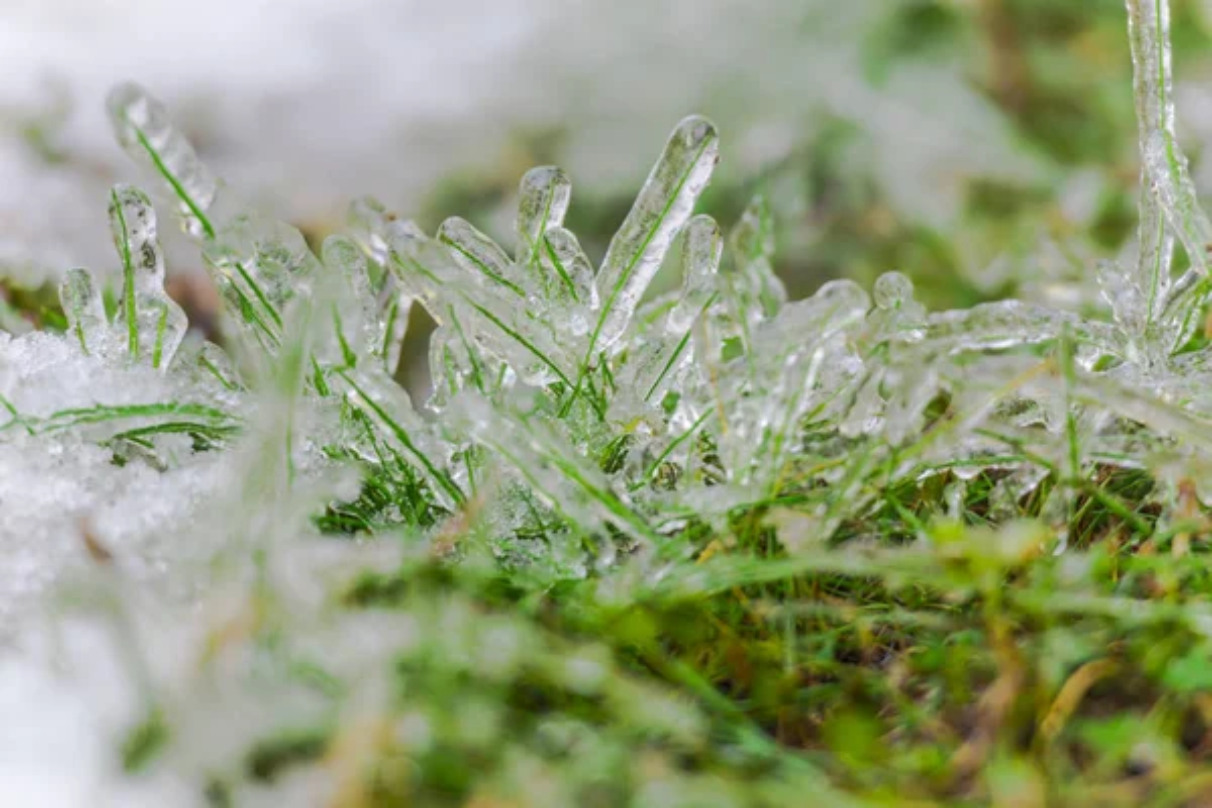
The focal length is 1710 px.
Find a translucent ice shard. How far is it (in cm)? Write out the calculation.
Location: (653, 225)
Opposite edges: (590, 350), (705, 120)
Size in the image = sqrt((705 - 590)^2 + (350 - 120)^2) = 257 px
True size: about 4.1 cm
Depth = focal length * true size / size in the image = 1710 * 4.1 / 257 = 27.3 cm
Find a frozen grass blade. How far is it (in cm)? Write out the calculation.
Location: (144, 281)
Opposite edges: (124, 186), (160, 368)
Size in the image = sqrt((160 - 124)^2 + (368 - 186)^2) = 186 px
True size: about 3.0 cm
Depth = focal length * true size / size in the image = 1710 * 3.0 / 186 = 27.6 cm
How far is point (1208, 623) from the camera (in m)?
0.213
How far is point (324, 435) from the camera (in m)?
0.267
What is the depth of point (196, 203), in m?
0.253
